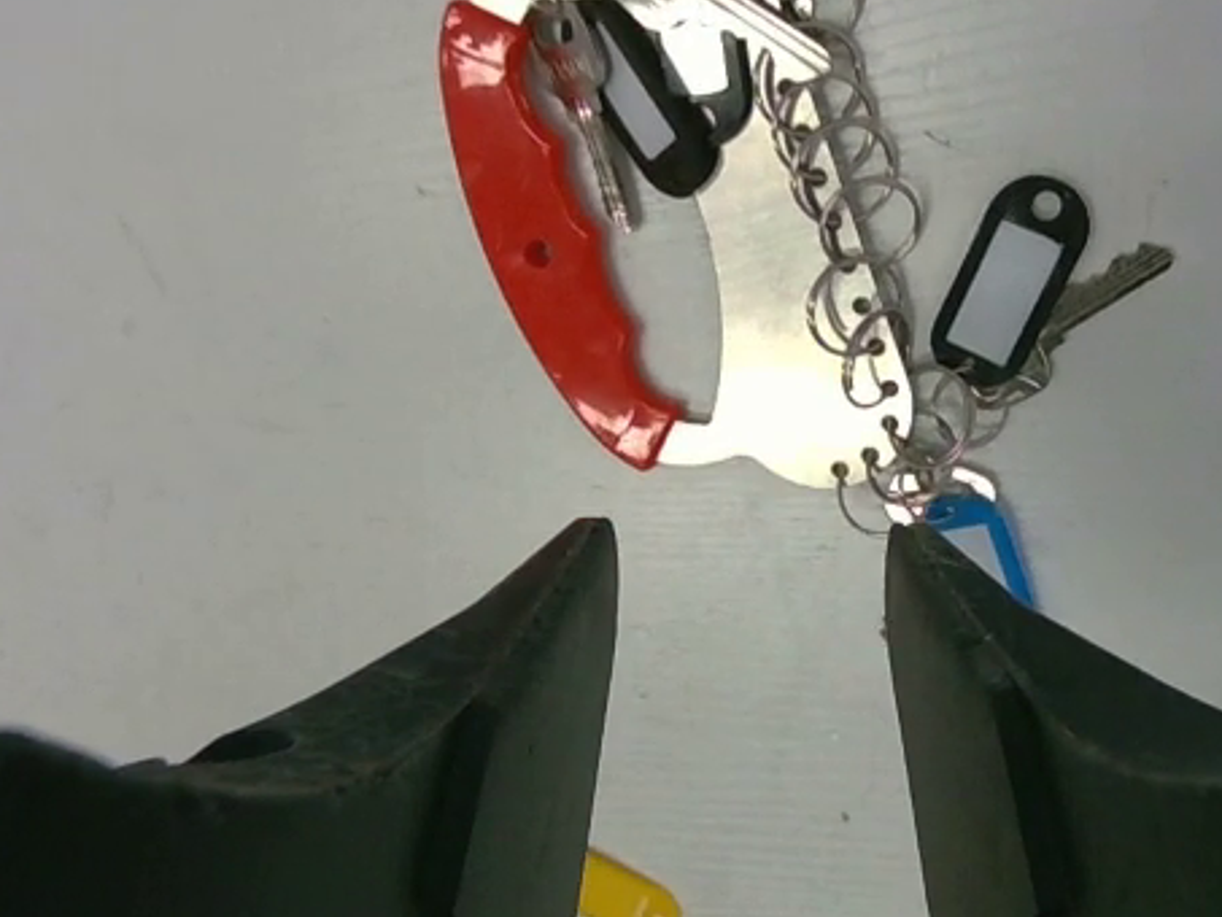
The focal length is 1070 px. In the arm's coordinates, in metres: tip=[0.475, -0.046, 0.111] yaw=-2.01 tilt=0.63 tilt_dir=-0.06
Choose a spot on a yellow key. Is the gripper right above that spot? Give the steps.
Yellow key: at (627, 902)
Where the gripper would land: (872, 361)
Offset right in the picture ≈ -0.068 m
Offset up in the picture ≈ -0.172 m
Picture right, in the arm's axes = (cos(yaw), sin(yaw)) = (cos(-2.01), sin(-2.01)) = (-0.425, -0.905)
Picture up, in the arm's axes = (-sin(yaw), cos(yaw)) = (0.905, -0.425)
Move = offset right × picture right + offset up × picture up = -0.068 × (-0.425, -0.905) + (-0.172) × (0.905, -0.425) = (-0.127, 0.135) m
New position = tip + move = (0.475, -0.046) + (-0.127, 0.135) = (0.348, 0.089) m
Distance to move = √((-0.127)² + 0.135²) = 0.185 m
Lined up (within 0.02 m)? 0.185 ≥ 0.02, so no
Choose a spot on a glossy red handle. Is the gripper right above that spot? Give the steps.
Glossy red handle: at (538, 233)
Where the gripper would land: (872, 361)
Offset right in the picture ≈ -0.080 m
Offset up in the picture ≈ 0.027 m
Picture right, in the arm's axes = (cos(yaw), sin(yaw)) = (cos(-2.01), sin(-2.01)) = (-0.425, -0.905)
Picture up, in the arm's axes = (-sin(yaw), cos(yaw)) = (0.905, -0.425)
Move = offset right × picture right + offset up × picture up = -0.080 × (-0.425, -0.905) + 0.027 × (0.905, -0.425) = (0.058, 0.061) m
New position = tip + move = (0.475, -0.046) + (0.058, 0.061) = (0.533, 0.015) m
Distance to move = √(0.058² + 0.061²) = 0.084 m
Lined up (within 0.02 m)? 0.084 ≥ 0.02, so no
